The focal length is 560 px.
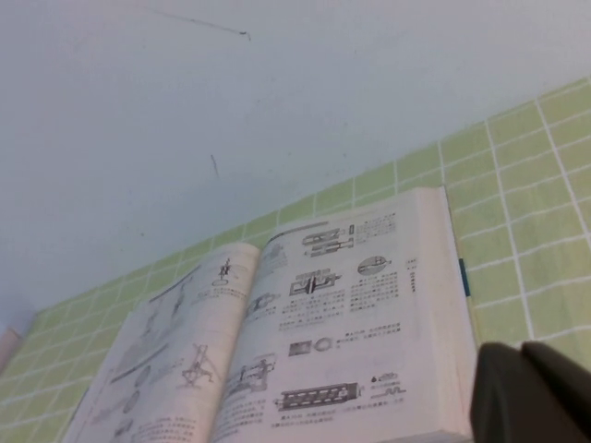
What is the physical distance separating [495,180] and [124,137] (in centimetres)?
38.0

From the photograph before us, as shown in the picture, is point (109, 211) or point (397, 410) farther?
point (109, 211)

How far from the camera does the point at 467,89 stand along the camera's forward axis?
21.96 inches

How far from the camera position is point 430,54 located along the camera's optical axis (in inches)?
21.13

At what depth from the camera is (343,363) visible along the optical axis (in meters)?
0.398

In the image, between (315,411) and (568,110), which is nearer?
(315,411)

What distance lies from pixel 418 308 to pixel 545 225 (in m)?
0.118

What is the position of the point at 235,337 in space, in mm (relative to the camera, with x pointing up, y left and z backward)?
(-87, 50, -469)

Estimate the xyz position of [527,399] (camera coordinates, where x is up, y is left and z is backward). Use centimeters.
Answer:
(-2.7, -3.7, -9.1)

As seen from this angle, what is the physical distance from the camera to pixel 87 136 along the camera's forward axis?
606 mm

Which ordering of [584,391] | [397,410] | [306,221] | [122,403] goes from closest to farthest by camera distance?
[584,391], [397,410], [122,403], [306,221]

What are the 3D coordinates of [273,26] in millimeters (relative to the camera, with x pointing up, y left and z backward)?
(193, 19, -523)

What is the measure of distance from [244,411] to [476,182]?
0.286 meters

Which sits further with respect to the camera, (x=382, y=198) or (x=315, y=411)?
(x=382, y=198)

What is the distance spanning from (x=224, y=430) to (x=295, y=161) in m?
0.308

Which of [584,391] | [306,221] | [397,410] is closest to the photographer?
[584,391]

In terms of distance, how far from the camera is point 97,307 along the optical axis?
0.692 metres

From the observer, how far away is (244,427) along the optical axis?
393mm

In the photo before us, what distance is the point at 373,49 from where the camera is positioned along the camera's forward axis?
53.3cm

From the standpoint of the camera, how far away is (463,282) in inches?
16.64

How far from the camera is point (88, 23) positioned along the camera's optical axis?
528 mm

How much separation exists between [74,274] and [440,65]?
1.702 feet

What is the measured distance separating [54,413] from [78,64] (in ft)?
1.131
